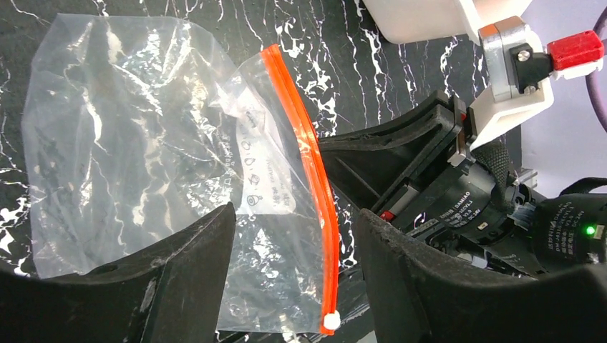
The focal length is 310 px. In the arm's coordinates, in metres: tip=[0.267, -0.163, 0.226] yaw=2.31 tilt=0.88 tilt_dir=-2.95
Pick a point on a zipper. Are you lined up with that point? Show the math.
Zipper: pixel (281, 78)
Where the gripper would land if it went straight down: (191, 166)
Offset right in the picture ≈ 0.030 m
Offset up in the picture ≈ 0.073 m
Picture right, in the arm's axes = (cos(yaw), sin(yaw)) = (cos(2.31), sin(2.31)) = (-0.674, 0.739)
Picture up, in the arm's axes = (-sin(yaw), cos(yaw)) = (-0.739, -0.674)
Move = offset right × picture right + offset up × picture up = 0.030 × (-0.674, 0.739) + 0.073 × (-0.739, -0.674) = (-0.074, -0.027) m
Target = tip + move = (0.267, -0.163) + (-0.074, -0.027) = (0.193, -0.190) m
Distance to move = √((-0.074)² + (-0.027)²) = 0.079 m
Lined up (within 0.02 m)? 0.079 ≥ 0.02, so no
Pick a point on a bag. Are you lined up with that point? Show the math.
Bag: pixel (167, 133)
Where the gripper would land if it went straight down: (191, 166)
Offset right in the picture ≈ -0.021 m
Offset up in the picture ≈ 0.034 m
Picture right, in the arm's axes = (cos(yaw), sin(yaw)) = (cos(2.31), sin(2.31)) = (-0.674, 0.739)
Picture up, in the arm's axes = (-sin(yaw), cos(yaw)) = (-0.739, -0.674)
Move = offset right × picture right + offset up × picture up = -0.021 × (-0.674, 0.739) + 0.034 × (-0.739, -0.674) = (-0.011, -0.038) m
Target = tip + move = (0.267, -0.163) + (-0.011, -0.038) = (0.256, -0.201) m
Distance to move = √((-0.011)² + (-0.038)²) = 0.040 m
Lined up (within 0.02 m)? 0.040 ≥ 0.02, so no
